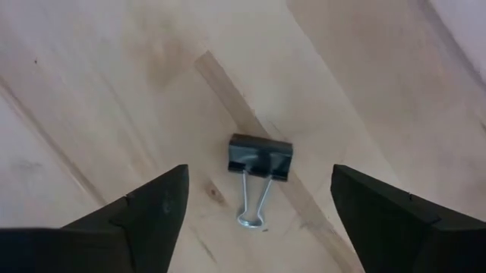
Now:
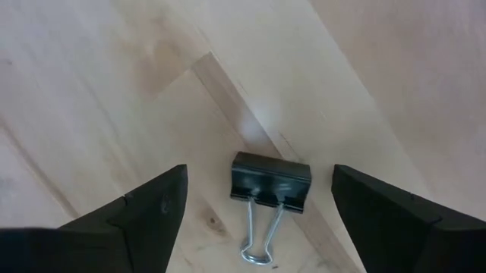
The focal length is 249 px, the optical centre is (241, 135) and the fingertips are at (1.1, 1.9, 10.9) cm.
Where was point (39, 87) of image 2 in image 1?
[63, 83]
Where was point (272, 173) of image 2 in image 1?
[262, 150]
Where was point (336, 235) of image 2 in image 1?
[314, 199]
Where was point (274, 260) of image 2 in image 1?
[265, 223]
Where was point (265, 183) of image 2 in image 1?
[256, 159]
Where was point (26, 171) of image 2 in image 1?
[52, 158]
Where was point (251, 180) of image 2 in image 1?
[245, 156]
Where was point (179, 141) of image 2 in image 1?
[184, 127]
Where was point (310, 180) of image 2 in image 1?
[292, 155]
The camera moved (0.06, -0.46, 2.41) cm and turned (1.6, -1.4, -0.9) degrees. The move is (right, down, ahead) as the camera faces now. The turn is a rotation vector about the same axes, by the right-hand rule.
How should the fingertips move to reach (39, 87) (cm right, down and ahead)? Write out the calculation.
In image 1: (63, 83)
Lens distortion: small
With the camera's turn undone = (63, 83) rotated by (-1.6, 1.4, 0.9) degrees = (74, 88)
Shift in x = 74 - 39 = 35 px
Pixels from centre = 74 - 241 = -167 px
Depth = (focal length × move right - pixels from centre × move ahead) / shift = (249 × 0.06 - (-167) × 2.41) / 35 = (14.94 - (-402.47)) / 35 = 417.41 / 35 = 11.9 cm
Right of the camera = (x - centre x) × depth / focal length = (39 - 241) × 11.9 / 249 = -9.7 cm
Down from the camera = (y - centre y) × depth / focal length = (87 - 135) × 11.9 / 249 = -2.3 cm
Offset = (right, down, depth) - fingertips = (-9.7, -2.3, 11.9) - (1.1, 1.9, 10.9) = (-10.8, -4.2, 1.0) cm
Between the fingers? no
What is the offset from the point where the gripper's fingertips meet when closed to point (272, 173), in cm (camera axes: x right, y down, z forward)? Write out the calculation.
In image 1: (262, 150)
Lens distortion: small
With the camera's turn undone = (262, 150) rotated by (-1.6, 1.4, 0.9) degrees = (268, 157)
Shift in y = 157 - 173 = -16 px
Pixels from centre = 157 - 135 = 22 px
Depth = (focal length × move down - pixels from centre × move ahead) / shift = (249 × (-0.46) - 22 × 2.41) / (-16) = (-114.54 - 53.02) / (-16) = -167.56 / (-16) = 10.5 cm
Right of the camera = (x - centre x) × depth / focal length = (272 - 241) × 10.5 / 249 = 1.3 cm
Down from the camera = (y - centre y) × depth / focal length = (173 - 135) × 10.5 / 249 = 1.6 cm
Offset = (right, down, depth) - fingertips = (1.3, 1.6, 10.5) - (1.1, 1.9, 10.9) = (0.2, -0.3, -0.4) cm
Between the fingers? yes
